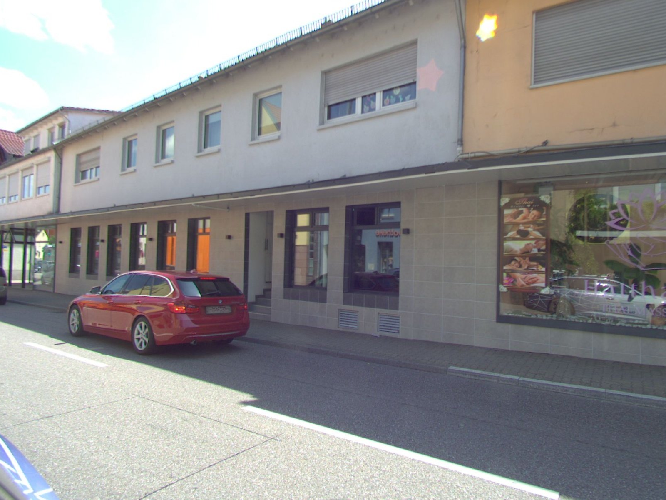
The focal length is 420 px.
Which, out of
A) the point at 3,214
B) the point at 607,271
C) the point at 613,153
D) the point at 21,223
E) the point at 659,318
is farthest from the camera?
the point at 3,214

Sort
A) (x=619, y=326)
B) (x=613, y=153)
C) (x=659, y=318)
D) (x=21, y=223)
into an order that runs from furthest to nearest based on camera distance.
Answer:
(x=21, y=223), (x=659, y=318), (x=619, y=326), (x=613, y=153)

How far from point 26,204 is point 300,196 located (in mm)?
19606

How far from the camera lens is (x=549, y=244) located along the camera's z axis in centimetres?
680

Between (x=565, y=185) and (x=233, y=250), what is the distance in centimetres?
827

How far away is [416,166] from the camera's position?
6795 millimetres

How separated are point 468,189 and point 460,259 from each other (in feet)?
4.14

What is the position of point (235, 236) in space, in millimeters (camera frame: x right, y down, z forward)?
(-2711, -358, 11642)

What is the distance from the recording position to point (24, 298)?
18280 millimetres

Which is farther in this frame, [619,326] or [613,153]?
[619,326]

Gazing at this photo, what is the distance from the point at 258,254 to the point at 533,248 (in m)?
7.32

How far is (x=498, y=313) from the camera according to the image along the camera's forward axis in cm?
716

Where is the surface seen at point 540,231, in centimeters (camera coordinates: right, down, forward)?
(344, -30, 684)

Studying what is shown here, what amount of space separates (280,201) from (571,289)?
6.79 meters

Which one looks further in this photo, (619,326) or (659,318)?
(659,318)

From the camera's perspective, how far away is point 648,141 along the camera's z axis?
6124mm

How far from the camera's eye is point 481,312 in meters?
7.33

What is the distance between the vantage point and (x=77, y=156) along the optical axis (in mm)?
18989

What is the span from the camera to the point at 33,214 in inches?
844

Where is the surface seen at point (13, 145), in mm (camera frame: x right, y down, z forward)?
(-25118, -7983, 33040)

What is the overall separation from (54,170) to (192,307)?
18012mm

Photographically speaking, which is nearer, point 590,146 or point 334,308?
point 590,146

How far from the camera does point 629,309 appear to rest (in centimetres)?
660
